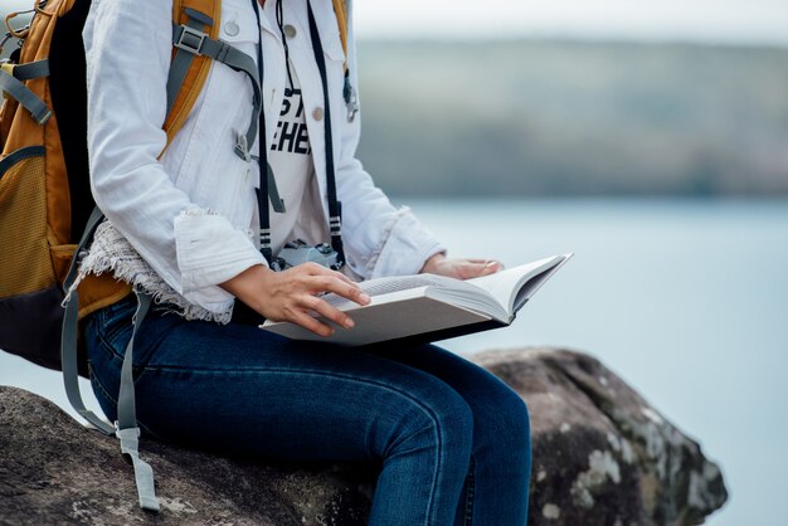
Can u tell how long the open book is
[m] 0.35 m
How far does the camera sit from the white t-shirt (m)? 2.15 m
Estimate the true distance between the open book @ 432,305 and the white t-shirt @ 293,178. [m] 0.43 m
